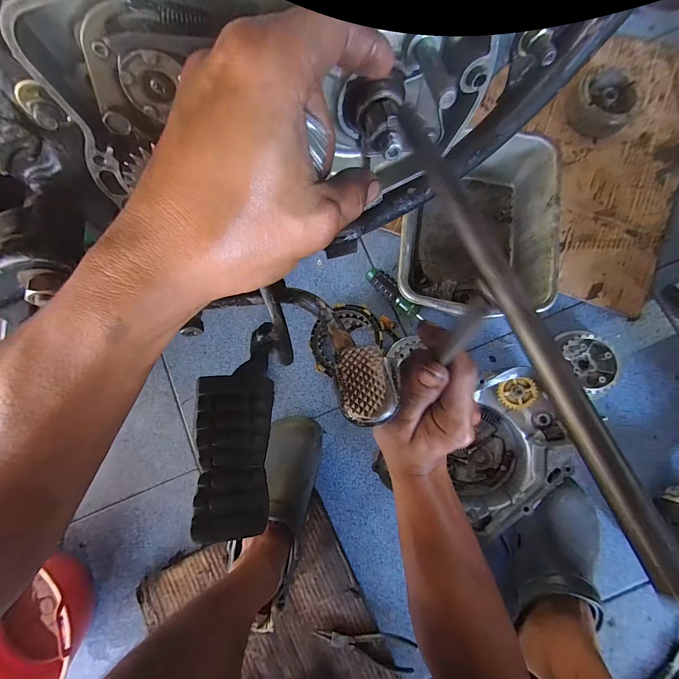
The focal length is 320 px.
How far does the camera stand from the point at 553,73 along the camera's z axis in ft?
0.623

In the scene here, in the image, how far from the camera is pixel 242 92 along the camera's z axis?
10.1cm

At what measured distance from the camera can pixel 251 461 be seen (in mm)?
202

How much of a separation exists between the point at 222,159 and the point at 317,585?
56.5cm

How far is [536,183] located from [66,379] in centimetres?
61.7

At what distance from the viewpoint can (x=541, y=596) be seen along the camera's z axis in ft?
1.313

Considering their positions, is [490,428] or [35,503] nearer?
[35,503]

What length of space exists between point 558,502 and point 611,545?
15.2cm

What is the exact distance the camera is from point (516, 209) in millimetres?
545

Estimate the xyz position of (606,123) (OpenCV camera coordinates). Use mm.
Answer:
(449, -363, 540)

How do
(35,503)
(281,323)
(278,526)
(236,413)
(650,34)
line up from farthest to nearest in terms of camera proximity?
(650,34) > (278,526) > (281,323) > (236,413) > (35,503)

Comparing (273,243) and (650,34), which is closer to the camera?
(273,243)

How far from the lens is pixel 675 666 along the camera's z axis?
1.448ft

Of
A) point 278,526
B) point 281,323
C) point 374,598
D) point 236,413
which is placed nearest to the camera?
point 236,413

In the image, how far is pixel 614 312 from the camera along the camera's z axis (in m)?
0.525

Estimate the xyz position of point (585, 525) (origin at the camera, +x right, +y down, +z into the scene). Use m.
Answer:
(0.330, 0.249, 0.431)

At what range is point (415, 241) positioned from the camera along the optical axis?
0.561 m

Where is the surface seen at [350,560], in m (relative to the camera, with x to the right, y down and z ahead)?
(0.017, 0.336, 0.489)

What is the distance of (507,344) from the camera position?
0.531 m

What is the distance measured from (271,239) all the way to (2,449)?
122 millimetres

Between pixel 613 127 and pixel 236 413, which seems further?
pixel 613 127

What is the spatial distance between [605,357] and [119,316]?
0.613 metres

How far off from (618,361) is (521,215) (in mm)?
272
